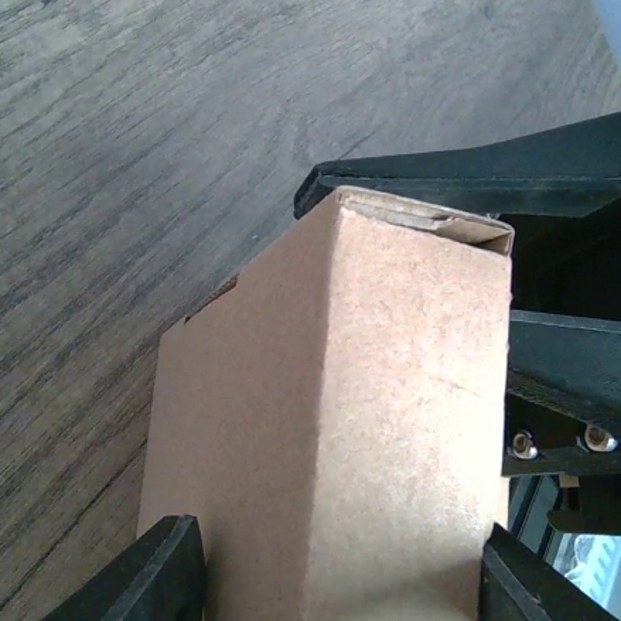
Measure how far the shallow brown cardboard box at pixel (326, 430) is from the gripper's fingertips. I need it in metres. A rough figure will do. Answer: 0.03 meters
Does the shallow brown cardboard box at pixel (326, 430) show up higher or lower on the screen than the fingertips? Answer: higher
